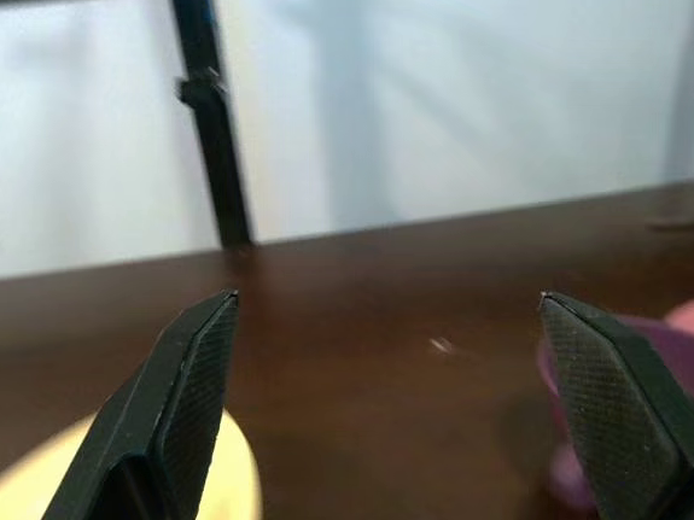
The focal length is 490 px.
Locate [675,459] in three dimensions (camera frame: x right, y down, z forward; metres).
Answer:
(0.043, 0.026, 0.066)

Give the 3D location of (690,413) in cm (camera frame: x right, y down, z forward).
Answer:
(4.9, 2.2, 7.1)

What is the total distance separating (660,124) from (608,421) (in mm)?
895

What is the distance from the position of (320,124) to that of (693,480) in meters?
0.66

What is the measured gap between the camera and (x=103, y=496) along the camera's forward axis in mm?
61

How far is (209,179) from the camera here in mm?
638

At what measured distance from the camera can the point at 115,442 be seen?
0.217ft

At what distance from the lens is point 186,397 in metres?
0.08

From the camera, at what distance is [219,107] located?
608mm

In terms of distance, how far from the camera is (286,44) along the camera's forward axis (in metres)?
0.64

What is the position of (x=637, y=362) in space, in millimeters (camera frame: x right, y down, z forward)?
(47, 16, 80)

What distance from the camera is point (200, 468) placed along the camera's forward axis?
0.268 ft

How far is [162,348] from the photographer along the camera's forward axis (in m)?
0.08

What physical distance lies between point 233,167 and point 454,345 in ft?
1.29

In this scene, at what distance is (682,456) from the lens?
66 millimetres

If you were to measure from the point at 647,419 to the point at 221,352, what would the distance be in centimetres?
7.1
